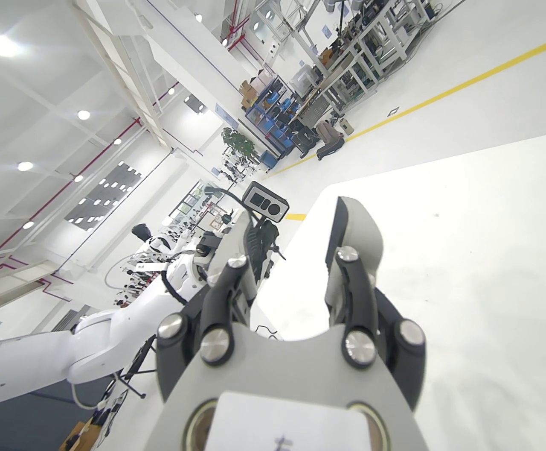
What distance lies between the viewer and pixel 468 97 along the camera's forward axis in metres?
1.509

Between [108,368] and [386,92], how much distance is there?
3616 millimetres

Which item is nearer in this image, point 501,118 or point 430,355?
point 430,355

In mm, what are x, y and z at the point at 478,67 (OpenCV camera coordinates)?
(1608, -1218, 1614)

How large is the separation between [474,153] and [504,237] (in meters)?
0.231

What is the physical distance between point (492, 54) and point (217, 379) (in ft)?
8.756

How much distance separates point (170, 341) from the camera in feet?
0.207

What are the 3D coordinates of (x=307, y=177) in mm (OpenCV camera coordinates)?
(301, -555, 3133)

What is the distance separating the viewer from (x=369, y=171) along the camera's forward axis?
1917mm

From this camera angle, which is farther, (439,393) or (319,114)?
(319,114)

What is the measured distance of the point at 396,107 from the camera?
2.290 meters

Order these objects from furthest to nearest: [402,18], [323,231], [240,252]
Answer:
[402,18], [323,231], [240,252]

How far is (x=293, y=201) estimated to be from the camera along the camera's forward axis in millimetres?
2982

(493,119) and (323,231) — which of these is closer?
(323,231)

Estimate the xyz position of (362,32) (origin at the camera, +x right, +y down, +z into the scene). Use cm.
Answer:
(111.7, -272.7, 291.5)

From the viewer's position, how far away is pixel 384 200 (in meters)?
0.554

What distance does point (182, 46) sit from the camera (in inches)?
152.57

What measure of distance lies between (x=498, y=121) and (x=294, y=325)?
1.700 meters

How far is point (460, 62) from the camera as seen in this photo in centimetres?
183.6

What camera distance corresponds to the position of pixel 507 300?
259mm

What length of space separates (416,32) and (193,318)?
4.457 metres

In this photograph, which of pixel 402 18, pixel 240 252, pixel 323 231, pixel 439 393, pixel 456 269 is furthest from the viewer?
pixel 402 18

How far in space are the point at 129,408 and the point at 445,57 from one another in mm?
6022
